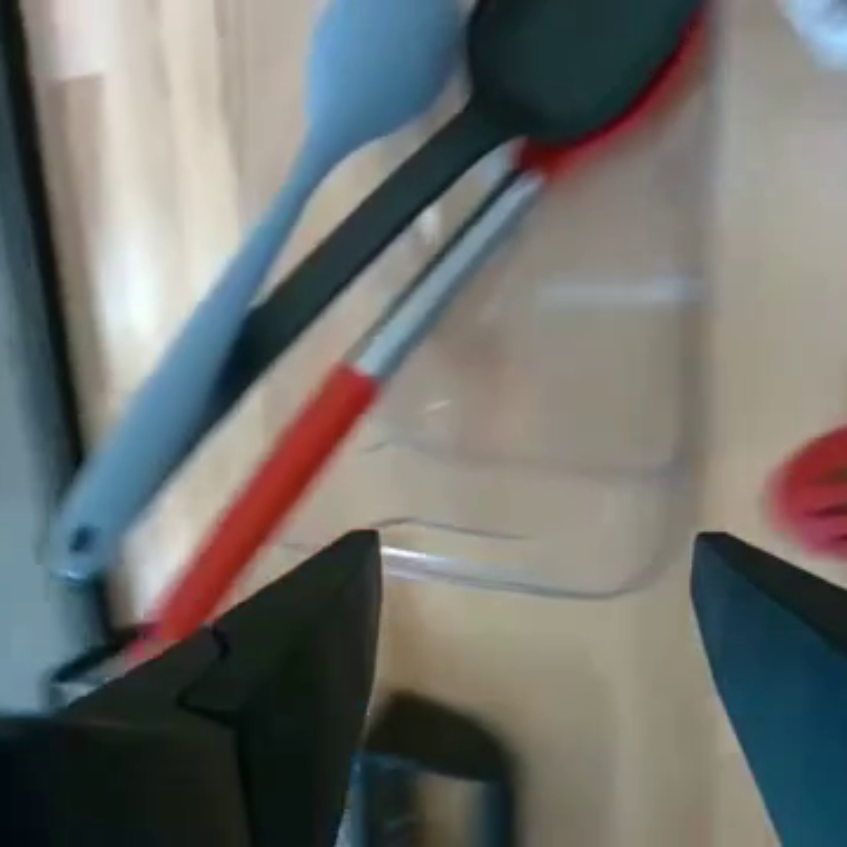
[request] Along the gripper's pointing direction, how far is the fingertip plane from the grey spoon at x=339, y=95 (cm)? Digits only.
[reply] 21.5
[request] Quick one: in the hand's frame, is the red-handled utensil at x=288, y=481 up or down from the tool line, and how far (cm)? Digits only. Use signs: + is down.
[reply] 5.1
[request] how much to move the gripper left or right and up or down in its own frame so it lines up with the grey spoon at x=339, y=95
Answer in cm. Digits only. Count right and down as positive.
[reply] [-6.0, -7.7]
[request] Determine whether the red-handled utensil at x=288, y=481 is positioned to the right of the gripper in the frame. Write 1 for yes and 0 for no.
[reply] 0
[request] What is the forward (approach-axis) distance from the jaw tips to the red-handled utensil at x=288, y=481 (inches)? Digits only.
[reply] 5.7
